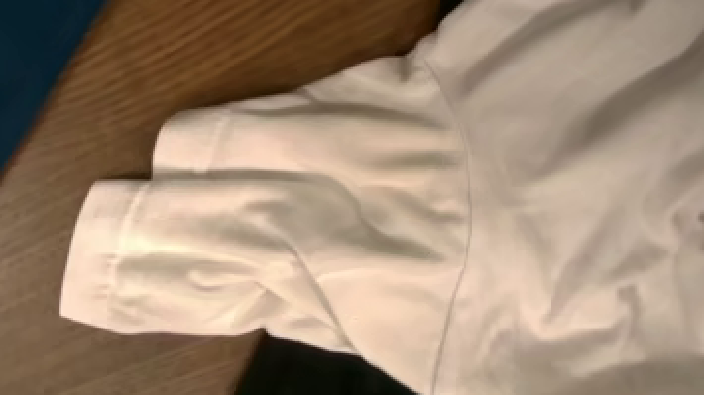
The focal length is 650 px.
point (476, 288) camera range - 263 mm.
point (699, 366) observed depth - 244 mm.
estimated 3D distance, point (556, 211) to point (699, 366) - 76 mm.
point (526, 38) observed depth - 246 mm.
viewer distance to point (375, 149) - 253 mm.
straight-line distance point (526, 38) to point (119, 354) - 209 mm.
